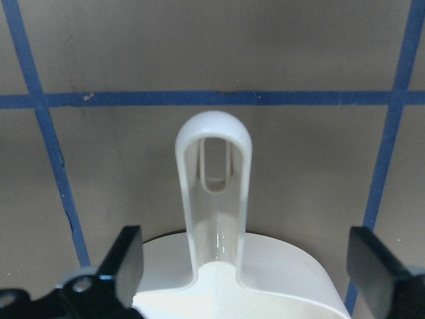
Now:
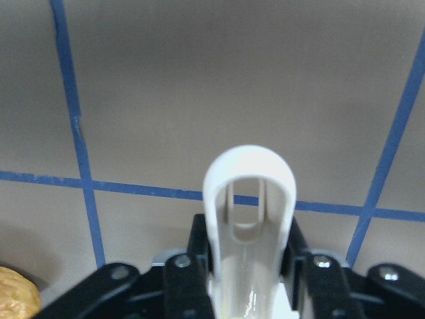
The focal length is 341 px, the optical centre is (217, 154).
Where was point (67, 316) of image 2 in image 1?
on the gripper
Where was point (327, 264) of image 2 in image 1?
on the gripper
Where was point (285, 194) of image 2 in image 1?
moved
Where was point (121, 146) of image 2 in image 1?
hidden
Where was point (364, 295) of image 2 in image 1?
on the gripper
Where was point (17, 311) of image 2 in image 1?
out of view
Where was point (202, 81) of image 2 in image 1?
hidden
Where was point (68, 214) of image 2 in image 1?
out of view
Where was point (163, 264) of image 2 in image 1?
on the gripper
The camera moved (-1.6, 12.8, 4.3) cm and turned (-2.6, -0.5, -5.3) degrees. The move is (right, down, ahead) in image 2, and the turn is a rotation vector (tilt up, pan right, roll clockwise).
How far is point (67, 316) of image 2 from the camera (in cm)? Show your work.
Same point in image 1: it moves with the camera, so can't triangulate
Estimated depth ≈ 8.3 cm
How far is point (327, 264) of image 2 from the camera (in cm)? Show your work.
Same point in image 1: it moves with the camera, so can't triangulate
Estimated depth ≈ 10.3 cm
